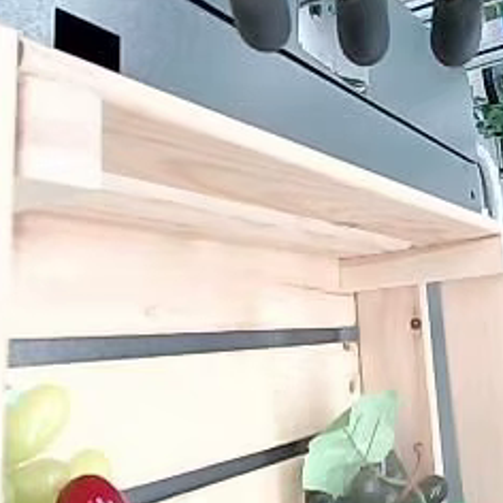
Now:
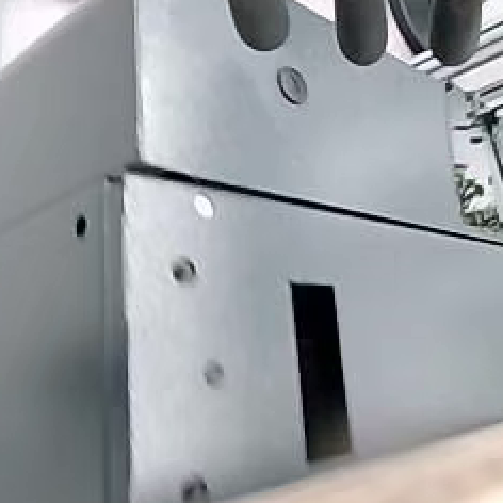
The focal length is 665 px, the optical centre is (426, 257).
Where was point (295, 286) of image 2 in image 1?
[62, 14]
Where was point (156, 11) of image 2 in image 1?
out of view
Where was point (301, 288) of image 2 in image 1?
[72, 20]
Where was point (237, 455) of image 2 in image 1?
out of view
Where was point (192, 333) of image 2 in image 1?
out of view
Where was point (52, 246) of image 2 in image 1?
out of view
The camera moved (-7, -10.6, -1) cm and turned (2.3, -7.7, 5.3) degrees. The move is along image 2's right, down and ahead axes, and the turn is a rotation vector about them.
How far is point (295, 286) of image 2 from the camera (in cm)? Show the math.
Match in image 1: (62, 14)
Lens distortion: small
With the camera's turn undone = (62, 14) rotated by (-2.3, 7.7, -5.3) degrees = (157, 86)
Disparity in y = 86 - 286 = -200 px
Pixels from centre = 86 - 257 = -171 px
Depth = (focal length * move down - pixels from centre * move ahead) / disparity = (665 * (-10.6) - (-171) * (-1)) / (-200) = (-7049 - 171) / (-200) = -7220 / (-200) = 36.1 cm
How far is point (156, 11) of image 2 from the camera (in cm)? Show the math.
Match in image 1: out of view, so can't triangulate
Depth ~ 33.0 cm
